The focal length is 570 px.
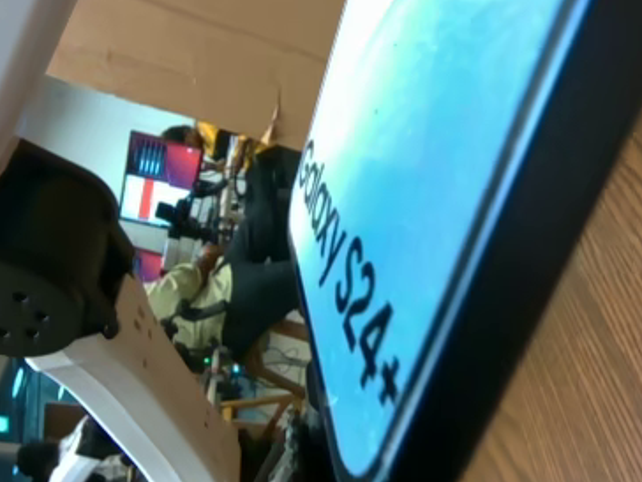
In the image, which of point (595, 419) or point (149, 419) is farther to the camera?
point (149, 419)

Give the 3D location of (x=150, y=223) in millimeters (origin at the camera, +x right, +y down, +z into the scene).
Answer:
(-800, -83, 2744)

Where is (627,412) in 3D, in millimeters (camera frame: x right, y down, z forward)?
(142, 79, 257)

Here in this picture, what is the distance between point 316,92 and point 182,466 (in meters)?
0.60

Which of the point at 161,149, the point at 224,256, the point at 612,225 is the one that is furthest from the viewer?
the point at 161,149

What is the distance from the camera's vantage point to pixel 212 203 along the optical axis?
2.85 metres

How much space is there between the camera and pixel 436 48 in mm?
61

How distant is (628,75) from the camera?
0.04 m

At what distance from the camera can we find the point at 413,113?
0.202ft

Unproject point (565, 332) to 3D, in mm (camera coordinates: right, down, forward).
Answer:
(136, 51, 311)

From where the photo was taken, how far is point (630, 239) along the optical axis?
0.921ft

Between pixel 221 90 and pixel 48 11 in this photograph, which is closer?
pixel 48 11

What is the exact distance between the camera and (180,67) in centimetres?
80.4

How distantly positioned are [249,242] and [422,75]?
2227 millimetres

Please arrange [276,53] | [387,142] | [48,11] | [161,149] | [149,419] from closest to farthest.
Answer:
[387,142] → [48,11] → [149,419] → [276,53] → [161,149]

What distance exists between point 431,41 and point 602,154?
3.0 cm

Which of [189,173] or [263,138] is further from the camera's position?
[189,173]

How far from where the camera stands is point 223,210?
109.27 inches

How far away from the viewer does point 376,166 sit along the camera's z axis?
6.9 centimetres

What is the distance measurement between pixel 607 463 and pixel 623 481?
0.039ft

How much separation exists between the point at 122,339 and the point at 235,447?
0.15 metres

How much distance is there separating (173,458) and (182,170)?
103.84 inches

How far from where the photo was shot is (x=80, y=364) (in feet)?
1.05
